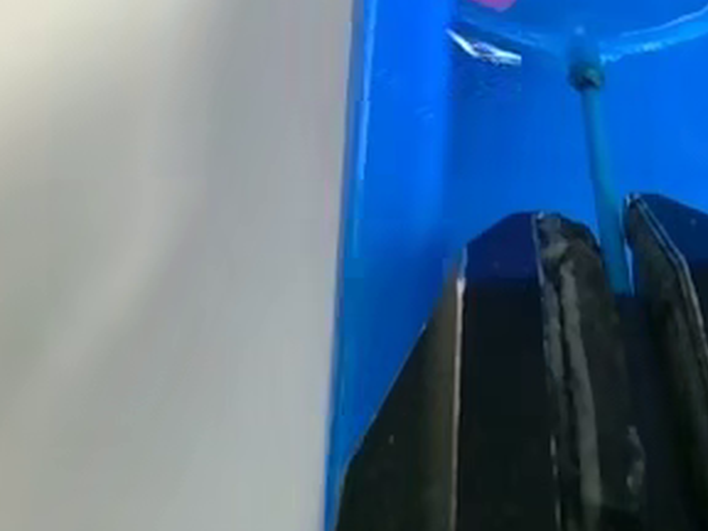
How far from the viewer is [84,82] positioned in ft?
0.556

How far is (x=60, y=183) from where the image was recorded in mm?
166

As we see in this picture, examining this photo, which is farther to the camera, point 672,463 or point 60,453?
point 60,453

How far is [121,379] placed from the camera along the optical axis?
0.162 meters

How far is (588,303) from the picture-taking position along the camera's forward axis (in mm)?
72

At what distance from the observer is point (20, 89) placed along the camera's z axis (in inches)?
6.61

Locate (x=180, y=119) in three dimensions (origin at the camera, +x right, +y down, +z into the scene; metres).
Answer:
(-0.029, -0.025, 0.171)

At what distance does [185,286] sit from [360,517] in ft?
0.349

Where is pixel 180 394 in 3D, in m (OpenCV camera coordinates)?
(-0.027, 0.020, 0.163)

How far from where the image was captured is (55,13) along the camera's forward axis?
0.171 metres

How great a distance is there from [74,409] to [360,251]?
0.246 feet

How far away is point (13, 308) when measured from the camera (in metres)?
0.162

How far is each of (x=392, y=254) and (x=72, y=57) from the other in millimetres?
91

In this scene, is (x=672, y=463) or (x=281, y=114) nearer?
(x=672, y=463)

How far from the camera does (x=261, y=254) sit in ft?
0.553

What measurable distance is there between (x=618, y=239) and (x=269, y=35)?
10.1cm

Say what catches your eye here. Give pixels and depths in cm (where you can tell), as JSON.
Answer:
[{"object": "net", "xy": [596, 20]}, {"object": "blue tub", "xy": [401, 43], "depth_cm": 10.6}]
